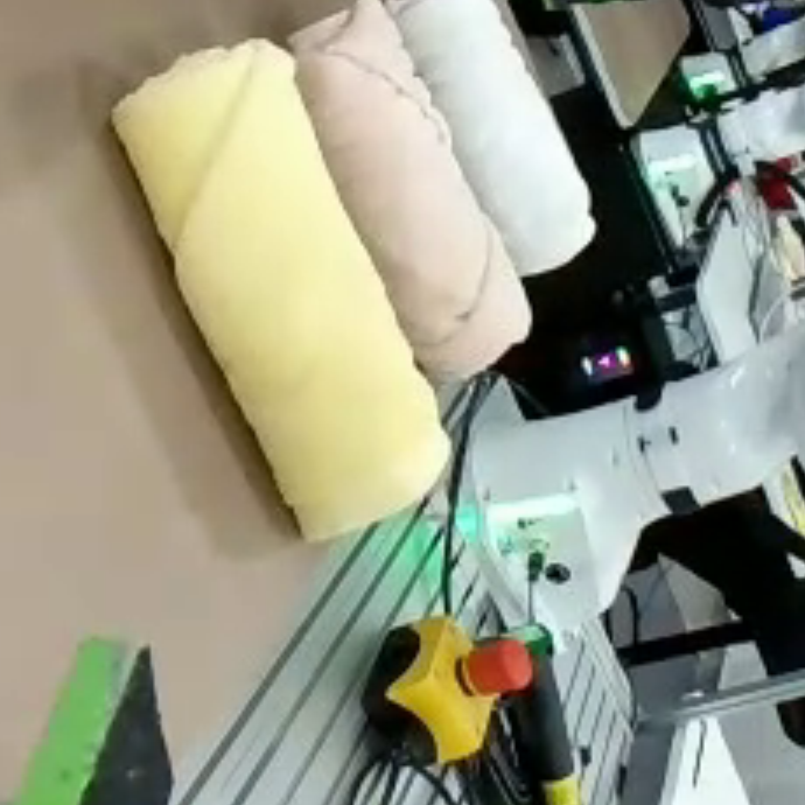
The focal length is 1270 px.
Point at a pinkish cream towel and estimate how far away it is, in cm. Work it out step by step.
Pixel: (383, 141)
Edges: (325, 23), (490, 363)
Span in the image = sqrt((490 - 325)^2 + (363 - 23)^2) = 378 px
True span ≈ 20.8 cm
Distance from the camera = focal length * true span / span in the image = 1270 * 20.8 / 378 = 69.9 cm
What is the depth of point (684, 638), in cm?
245.4
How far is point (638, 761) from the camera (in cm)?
123.2
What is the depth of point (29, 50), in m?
0.487
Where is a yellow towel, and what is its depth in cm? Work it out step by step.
Pixel: (274, 271)
Edges: (185, 57), (380, 514)
Span in the image = sqrt((380 - 185)^2 + (514 - 57)^2) = 497 px
True span ≈ 21.0 cm
Distance from the camera = focal length * true span / span in the image = 1270 * 21.0 / 497 = 53.7 cm
